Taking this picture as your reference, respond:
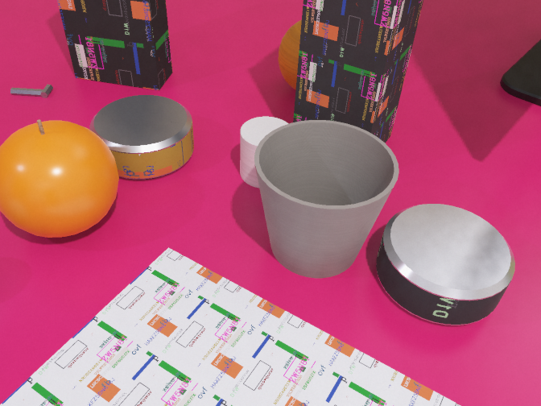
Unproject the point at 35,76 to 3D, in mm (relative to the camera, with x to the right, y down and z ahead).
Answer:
(-249, -134, 543)

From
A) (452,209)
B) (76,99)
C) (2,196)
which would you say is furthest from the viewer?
(76,99)

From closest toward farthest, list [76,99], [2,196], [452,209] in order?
[2,196] → [452,209] → [76,99]

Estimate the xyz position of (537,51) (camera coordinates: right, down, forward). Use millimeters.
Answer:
(317, -179, 612)

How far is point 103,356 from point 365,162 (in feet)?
0.694

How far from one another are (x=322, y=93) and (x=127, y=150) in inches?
6.38

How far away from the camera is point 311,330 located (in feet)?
1.065

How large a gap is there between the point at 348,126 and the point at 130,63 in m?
0.267

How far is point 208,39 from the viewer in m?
0.625

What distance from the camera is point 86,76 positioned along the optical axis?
21.19 inches

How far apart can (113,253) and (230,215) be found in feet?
0.300

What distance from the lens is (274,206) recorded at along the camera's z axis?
315 millimetres

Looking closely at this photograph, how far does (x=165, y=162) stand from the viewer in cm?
41.8

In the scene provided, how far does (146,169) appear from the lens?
1.360ft

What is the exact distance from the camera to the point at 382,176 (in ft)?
1.124

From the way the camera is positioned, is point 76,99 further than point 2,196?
Yes

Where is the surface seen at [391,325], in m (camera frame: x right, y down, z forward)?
(0.078, 0.079, 0.331)

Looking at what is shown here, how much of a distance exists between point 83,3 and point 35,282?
280 millimetres

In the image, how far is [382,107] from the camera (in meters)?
0.416

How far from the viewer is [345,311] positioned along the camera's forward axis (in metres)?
0.337

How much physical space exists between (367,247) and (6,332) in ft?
0.813
